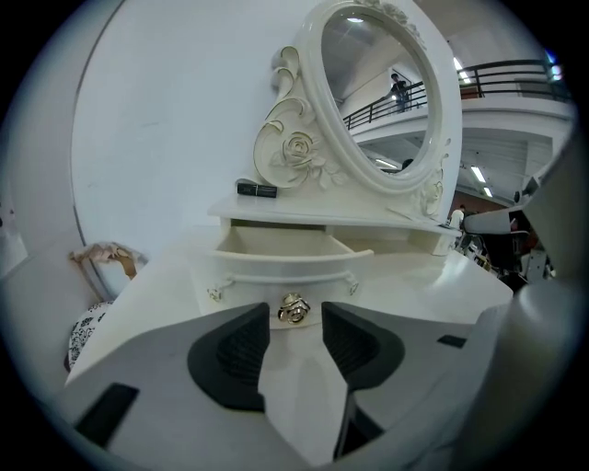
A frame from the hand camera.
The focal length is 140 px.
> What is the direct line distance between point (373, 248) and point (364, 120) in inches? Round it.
Just about 200 inches.
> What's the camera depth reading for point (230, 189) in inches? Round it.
It's roughly 10 inches from the lens.
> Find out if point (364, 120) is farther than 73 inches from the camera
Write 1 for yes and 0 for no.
1
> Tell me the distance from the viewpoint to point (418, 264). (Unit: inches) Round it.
Around 11 inches.
